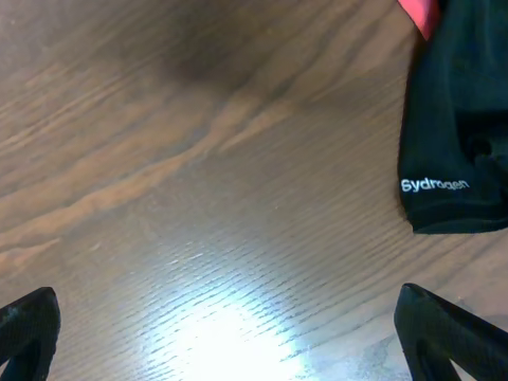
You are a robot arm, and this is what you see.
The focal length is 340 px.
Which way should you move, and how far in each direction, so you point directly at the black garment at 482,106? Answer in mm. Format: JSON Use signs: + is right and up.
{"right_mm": 179, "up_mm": 25}

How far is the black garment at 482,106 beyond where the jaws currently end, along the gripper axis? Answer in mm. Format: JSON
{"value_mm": 170}

